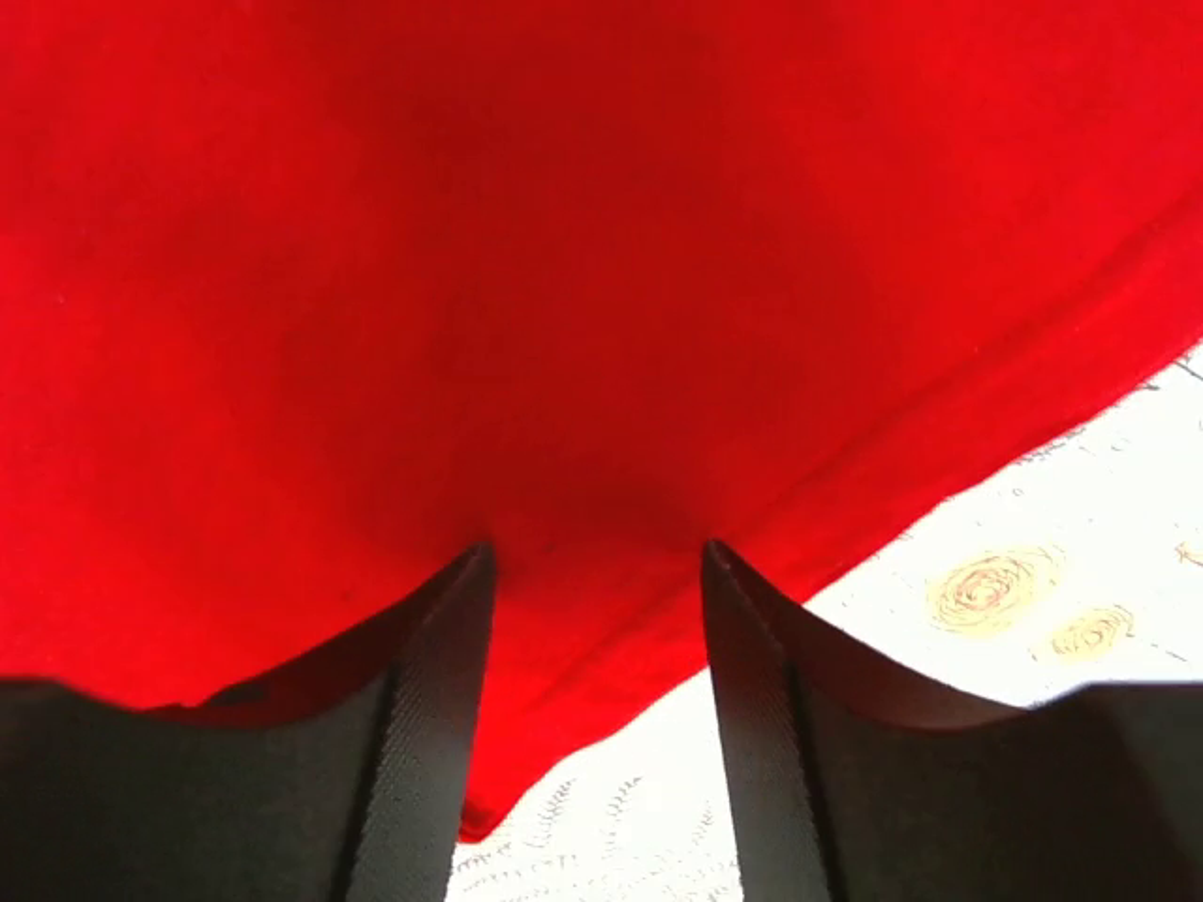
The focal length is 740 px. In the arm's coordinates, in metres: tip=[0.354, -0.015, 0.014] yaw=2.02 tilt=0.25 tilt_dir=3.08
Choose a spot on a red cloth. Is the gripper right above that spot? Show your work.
Red cloth: pixel (594, 286)
Spot straight below the gripper: (594, 546)
Error right in the picture ~ 0.001 m
Error up in the picture ~ 0.056 m
Picture right, in the arm's axes = (cos(yaw), sin(yaw)) = (cos(2.02), sin(2.02)) = (-0.434, 0.901)
Picture up, in the arm's axes = (-sin(yaw), cos(yaw)) = (-0.901, -0.434)
Move = error right * picture right + error up * picture up = 0.001 * (-0.434, 0.901) + 0.056 * (-0.901, -0.434) = (-0.051, -0.023) m
Goal = tip + move = (0.354, -0.015) + (-0.051, -0.023) = (0.303, -0.038) m
Length of the move = sqrt((-0.051)**2 + (-0.023)**2) = 0.056 m
Lined up (within 0.02 m)? 0.056 >= 0.02, so no
